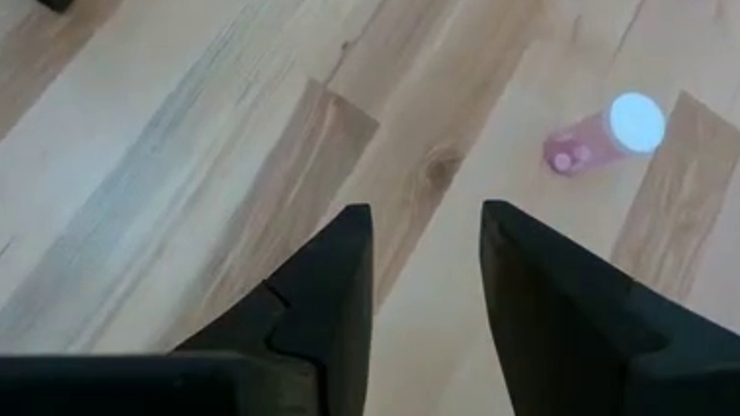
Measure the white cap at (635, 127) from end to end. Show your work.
Physical size ~ 2.7 cm
Opposite edges: (635, 92), (635, 155)
Size in the image = 155 - 92 = 63 px
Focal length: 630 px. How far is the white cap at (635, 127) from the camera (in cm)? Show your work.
Depth = focal length * physical size / size in the image = 630 * 2.7 / 63 = 27.0 cm
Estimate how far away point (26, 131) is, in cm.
26.7
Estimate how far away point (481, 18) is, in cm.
33.3
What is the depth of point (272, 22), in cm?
30.6
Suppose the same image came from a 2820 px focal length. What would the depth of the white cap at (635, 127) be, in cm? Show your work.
Depth = focal length * physical size / size in the image = 2820 * 2.7 / 63 = 120.9 cm
